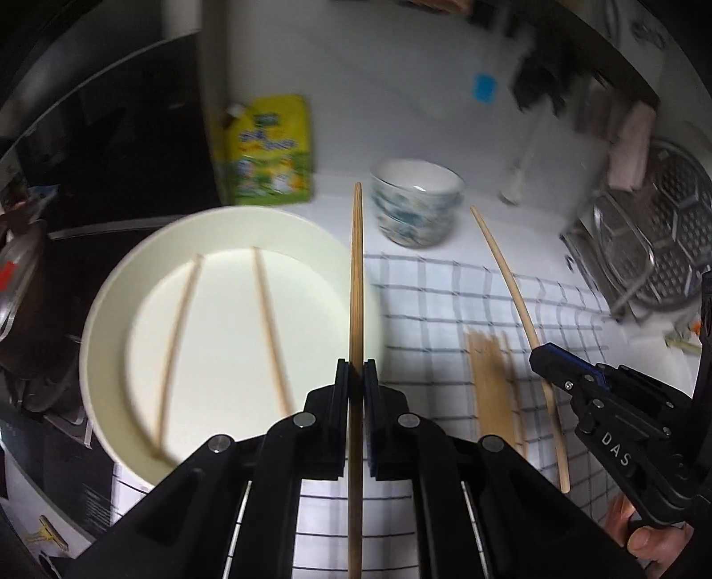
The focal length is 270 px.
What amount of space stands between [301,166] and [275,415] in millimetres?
344

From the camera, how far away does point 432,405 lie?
258 mm

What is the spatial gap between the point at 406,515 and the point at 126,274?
0.380 m

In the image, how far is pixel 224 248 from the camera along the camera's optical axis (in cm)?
30.7

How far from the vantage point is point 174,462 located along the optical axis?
0.171m

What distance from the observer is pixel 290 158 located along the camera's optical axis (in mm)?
365

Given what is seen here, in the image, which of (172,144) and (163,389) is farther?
(172,144)

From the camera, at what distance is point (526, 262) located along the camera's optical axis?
409 mm

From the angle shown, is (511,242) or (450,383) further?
(511,242)

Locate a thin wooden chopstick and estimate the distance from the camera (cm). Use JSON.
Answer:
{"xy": [356, 285], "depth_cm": 14.7}

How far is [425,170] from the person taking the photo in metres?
0.357

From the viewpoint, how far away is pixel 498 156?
36.9cm

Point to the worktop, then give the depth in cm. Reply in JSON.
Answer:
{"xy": [579, 312], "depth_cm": 33.7}

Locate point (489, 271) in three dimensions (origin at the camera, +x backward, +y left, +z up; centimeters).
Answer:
(-33.6, -17.9, 3.7)

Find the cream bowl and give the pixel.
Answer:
[111, 321]

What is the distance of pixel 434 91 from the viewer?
0.295 m

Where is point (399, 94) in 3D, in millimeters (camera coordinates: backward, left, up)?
(-305, -62, 290)

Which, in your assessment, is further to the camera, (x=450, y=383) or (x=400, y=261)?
(x=400, y=261)

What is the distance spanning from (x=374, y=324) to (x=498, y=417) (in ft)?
0.598

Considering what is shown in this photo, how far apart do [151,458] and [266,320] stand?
18.4cm
